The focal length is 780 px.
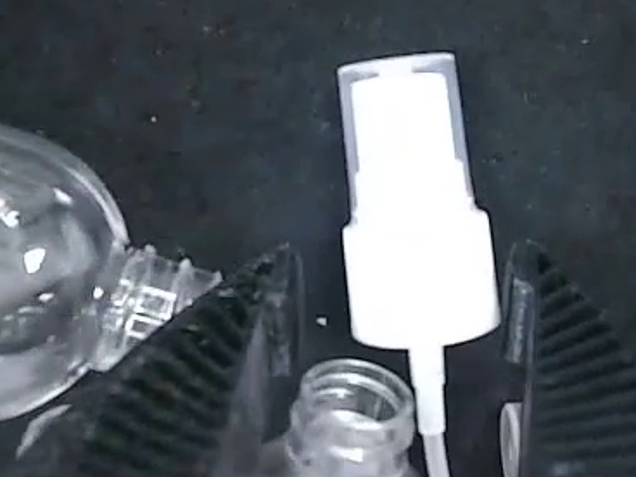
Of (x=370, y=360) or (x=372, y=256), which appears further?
(x=370, y=360)

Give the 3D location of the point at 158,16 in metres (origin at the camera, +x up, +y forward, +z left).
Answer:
(0.035, 0.121, 0.025)

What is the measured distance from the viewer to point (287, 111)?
128mm

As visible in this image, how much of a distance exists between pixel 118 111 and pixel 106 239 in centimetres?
2.1

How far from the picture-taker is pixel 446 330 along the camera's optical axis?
0.115 m

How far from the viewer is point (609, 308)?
14.4cm

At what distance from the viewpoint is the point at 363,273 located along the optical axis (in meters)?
0.117

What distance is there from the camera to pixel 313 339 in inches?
5.73

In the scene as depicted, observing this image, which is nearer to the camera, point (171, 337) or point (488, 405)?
point (171, 337)

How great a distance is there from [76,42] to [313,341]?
0.066 meters

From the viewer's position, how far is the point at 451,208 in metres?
0.114

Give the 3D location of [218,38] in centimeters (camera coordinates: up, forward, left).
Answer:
(3.1, 12.3, 1.6)

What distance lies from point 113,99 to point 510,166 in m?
0.067

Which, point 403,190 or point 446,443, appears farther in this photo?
point 446,443

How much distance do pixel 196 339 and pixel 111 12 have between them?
0.052 metres

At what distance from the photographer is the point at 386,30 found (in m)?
0.123

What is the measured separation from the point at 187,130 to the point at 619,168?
7.4 centimetres

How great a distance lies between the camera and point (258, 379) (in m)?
0.114

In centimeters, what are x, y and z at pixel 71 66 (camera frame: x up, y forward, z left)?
(2.7, 12.5, 3.9)

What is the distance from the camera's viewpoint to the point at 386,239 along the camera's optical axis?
11.4cm
